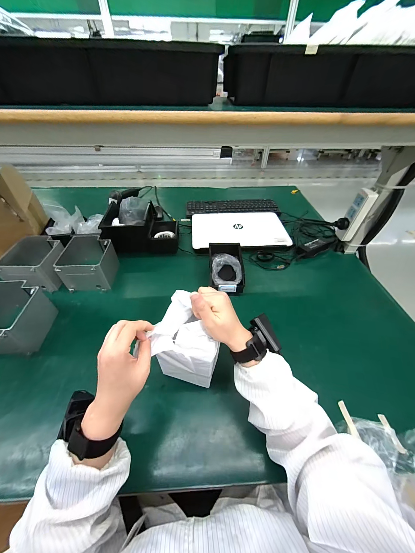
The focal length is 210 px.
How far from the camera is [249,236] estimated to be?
2.632ft

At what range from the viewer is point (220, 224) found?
0.869 metres

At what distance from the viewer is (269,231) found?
0.824 meters

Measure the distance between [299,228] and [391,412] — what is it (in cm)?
65.4

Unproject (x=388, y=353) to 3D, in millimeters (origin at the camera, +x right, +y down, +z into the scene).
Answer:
(408, 174, 467)

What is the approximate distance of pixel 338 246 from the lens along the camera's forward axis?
0.752 m

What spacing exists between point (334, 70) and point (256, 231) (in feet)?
1.640

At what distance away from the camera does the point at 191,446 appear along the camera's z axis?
0.379 metres

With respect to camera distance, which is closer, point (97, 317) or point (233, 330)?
point (233, 330)

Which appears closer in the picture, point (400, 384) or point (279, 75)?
point (279, 75)

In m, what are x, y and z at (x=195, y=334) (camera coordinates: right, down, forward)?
(-0.021, 0.099, 0.352)

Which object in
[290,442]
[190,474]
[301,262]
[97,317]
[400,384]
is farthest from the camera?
[301,262]

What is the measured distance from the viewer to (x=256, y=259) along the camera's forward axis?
738mm

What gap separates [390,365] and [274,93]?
0.609 meters

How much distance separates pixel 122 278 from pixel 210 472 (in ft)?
1.830

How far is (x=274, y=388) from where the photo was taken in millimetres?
331

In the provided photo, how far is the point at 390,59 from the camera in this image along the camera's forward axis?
1.134 ft

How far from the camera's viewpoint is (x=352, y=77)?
14.11 inches

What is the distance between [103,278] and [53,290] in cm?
17.8

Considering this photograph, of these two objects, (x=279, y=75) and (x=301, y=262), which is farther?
(x=301, y=262)

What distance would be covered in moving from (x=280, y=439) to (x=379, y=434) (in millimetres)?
205

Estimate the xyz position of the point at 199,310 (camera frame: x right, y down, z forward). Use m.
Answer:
(-0.012, 0.052, 0.316)

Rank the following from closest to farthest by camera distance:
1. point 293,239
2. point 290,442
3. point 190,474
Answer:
point 290,442 → point 190,474 → point 293,239
